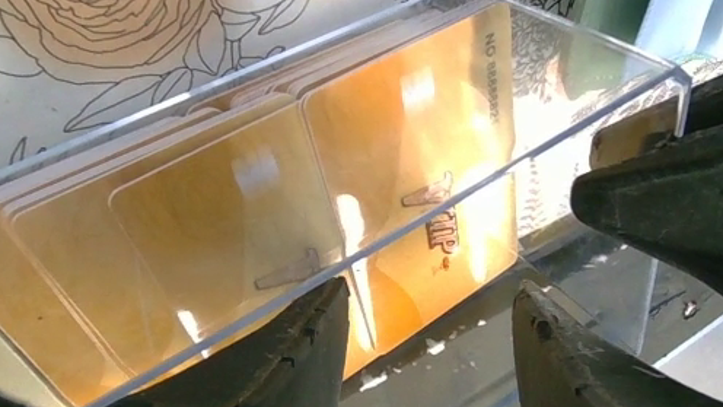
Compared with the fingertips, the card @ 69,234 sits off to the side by 7 centimetres left.
